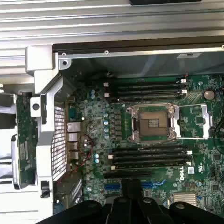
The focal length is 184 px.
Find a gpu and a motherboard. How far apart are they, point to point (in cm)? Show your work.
Gpu: at (24, 140), depth ~ 31.2 cm
Motherboard: at (152, 121), depth ~ 35.7 cm
Gap in the image plane ~ 22.9 cm
Depth gap = 35.7 - 31.2 = 4.5 cm
Distance = sqrt(gap in the image plane**2 + depth gap**2) = sqrt(22.9**2 + 4.5**2) = 23.3 cm
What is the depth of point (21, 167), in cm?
30.0
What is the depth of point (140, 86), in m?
0.36
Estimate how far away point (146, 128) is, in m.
0.36
